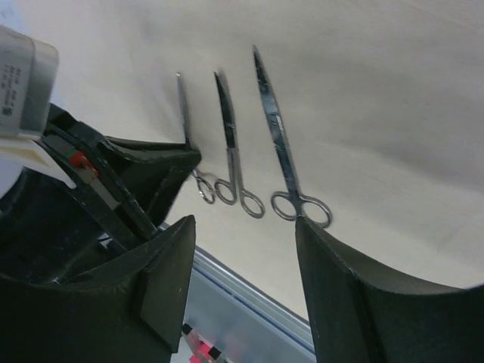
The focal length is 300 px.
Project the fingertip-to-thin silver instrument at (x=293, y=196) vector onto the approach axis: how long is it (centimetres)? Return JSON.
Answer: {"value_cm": 5.6}
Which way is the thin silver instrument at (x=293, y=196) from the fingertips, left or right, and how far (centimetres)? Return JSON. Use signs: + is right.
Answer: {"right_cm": 3.5}
